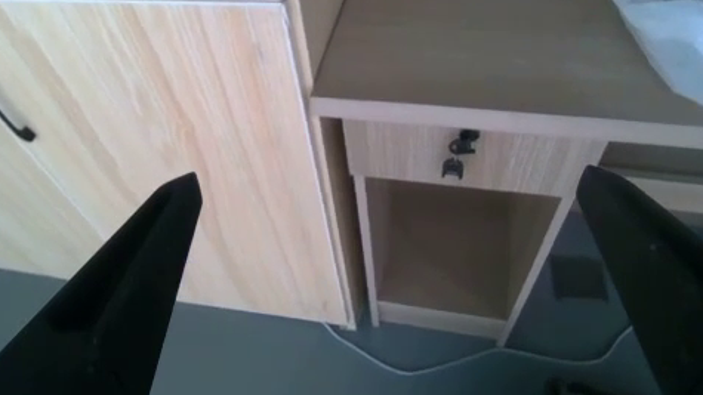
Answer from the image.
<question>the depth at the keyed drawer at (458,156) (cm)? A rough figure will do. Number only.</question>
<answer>50</answer>
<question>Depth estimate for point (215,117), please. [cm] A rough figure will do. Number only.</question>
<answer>51</answer>
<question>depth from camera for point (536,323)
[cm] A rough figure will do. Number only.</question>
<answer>93</answer>
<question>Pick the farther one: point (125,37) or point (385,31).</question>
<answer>point (385,31)</answer>
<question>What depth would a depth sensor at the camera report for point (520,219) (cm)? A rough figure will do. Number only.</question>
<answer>82</answer>
